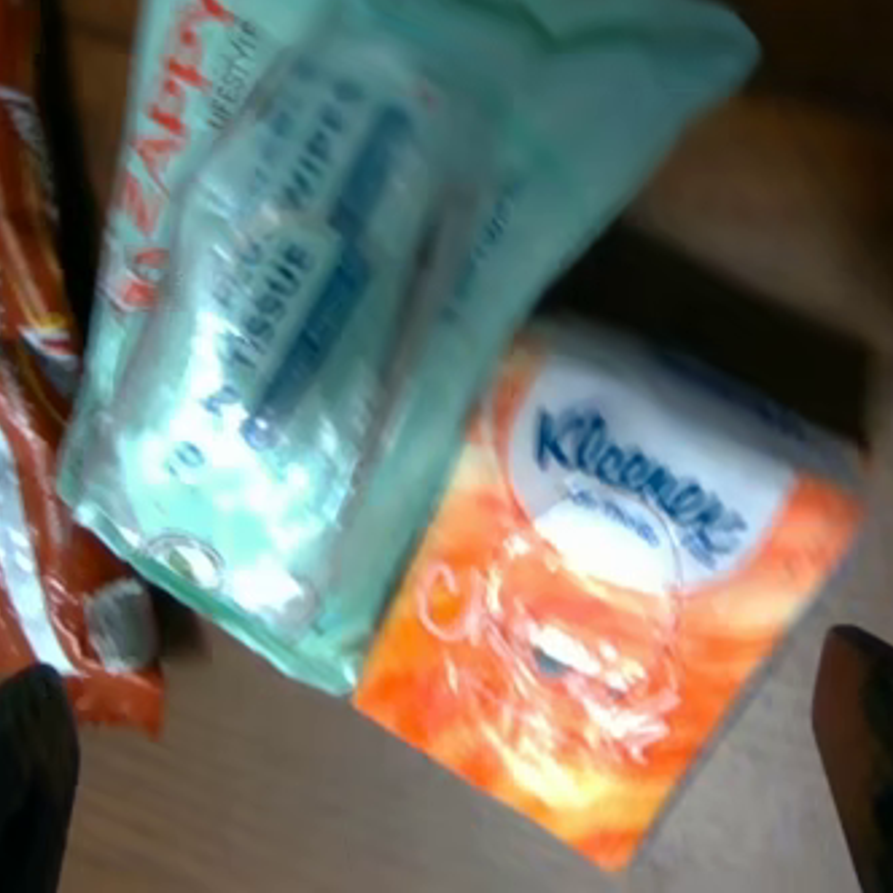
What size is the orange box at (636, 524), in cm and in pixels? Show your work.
Actual span ≈ 7.3 cm
Edge pixels: (487, 788), (719, 378)
Span in pixels = √((719 − 487)² + (788 − 378)²) = 471 px
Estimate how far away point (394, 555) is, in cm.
13.0
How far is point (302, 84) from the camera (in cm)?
10.4
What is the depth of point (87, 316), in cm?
17.3
